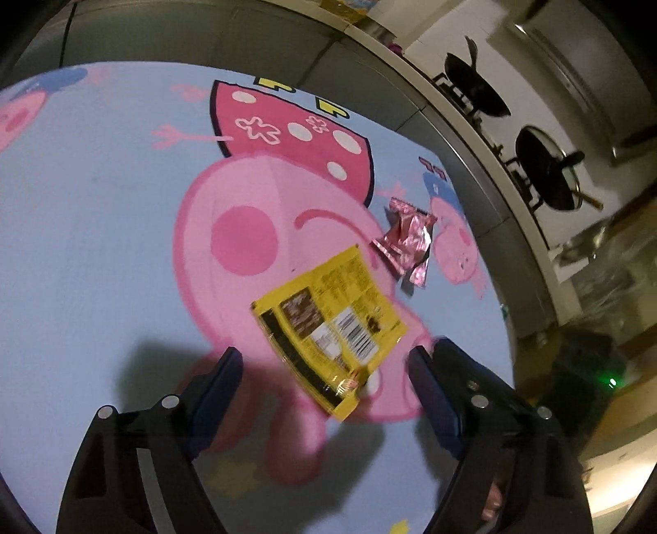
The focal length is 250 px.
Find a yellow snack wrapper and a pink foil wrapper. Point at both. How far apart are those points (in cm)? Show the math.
Yellow snack wrapper: at (329, 321), depth ≈ 16.1 cm
Pink foil wrapper: at (405, 245), depth ≈ 22.2 cm
Difference across the image ≈ 9.2 cm
Depth difference = 22.2 − 16.1 = 6.1 cm
Straight-line distance = √(difference across the image² + depth difference²) = √(9.2² + 6.1²) = 11.0 cm
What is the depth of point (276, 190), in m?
0.18
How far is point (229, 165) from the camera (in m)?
0.16
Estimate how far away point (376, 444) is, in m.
0.15
